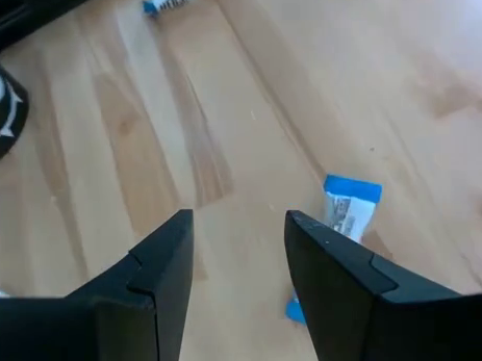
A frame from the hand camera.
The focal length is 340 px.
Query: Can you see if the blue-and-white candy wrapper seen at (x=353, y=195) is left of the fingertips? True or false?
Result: false
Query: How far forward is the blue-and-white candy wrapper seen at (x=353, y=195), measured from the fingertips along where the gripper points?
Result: 3.7 inches
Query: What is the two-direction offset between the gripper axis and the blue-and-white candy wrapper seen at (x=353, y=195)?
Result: 2.9 inches to the right, 1.1 inches down
